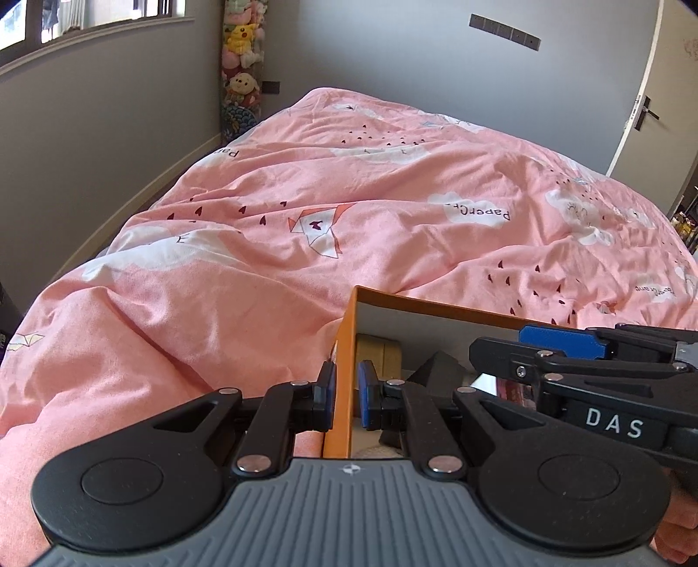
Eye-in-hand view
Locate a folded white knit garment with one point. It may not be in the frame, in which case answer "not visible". not visible
